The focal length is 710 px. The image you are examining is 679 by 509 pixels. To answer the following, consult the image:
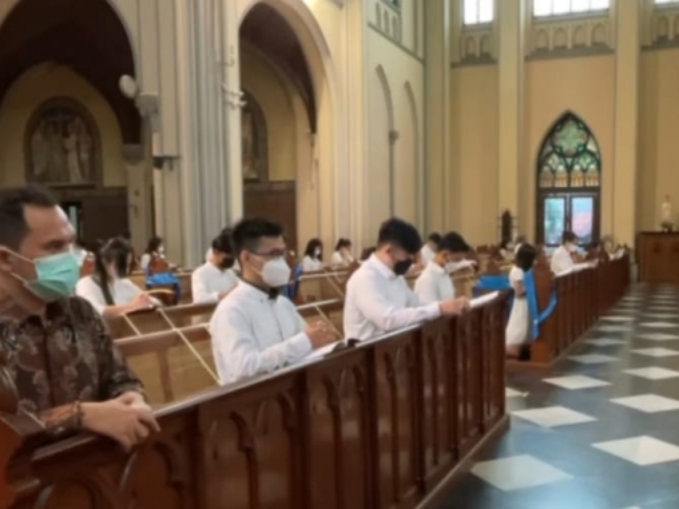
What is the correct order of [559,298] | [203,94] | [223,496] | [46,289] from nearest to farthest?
[46,289] < [223,496] < [559,298] < [203,94]

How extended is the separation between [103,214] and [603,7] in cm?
1421

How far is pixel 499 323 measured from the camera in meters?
5.27

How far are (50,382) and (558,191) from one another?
764 inches

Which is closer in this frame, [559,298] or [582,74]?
[559,298]

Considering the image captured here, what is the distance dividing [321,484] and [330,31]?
13.2 metres

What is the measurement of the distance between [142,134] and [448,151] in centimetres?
823

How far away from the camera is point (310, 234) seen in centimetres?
1631

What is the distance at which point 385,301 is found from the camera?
4031mm

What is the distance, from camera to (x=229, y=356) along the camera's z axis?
2911 millimetres

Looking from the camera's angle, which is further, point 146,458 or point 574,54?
point 574,54

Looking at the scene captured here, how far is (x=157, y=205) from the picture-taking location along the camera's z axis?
11.2 meters

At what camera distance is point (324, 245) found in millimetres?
15673

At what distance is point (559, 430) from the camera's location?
4944mm

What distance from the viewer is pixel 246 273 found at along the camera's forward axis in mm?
3102

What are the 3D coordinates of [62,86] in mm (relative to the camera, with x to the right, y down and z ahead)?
(-7122, -4335, 18769)

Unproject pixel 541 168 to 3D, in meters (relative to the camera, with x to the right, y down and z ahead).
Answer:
(5.76, -2.43, 20.00)

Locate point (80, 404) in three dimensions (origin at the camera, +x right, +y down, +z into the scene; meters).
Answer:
(-0.60, 0.35, 1.68)

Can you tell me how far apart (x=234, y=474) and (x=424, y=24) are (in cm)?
1894

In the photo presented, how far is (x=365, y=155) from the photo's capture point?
611 inches

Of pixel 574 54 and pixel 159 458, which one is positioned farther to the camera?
pixel 574 54

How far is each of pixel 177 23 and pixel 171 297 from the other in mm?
5464

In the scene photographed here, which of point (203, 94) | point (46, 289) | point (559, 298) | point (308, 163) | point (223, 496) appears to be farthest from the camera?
point (308, 163)
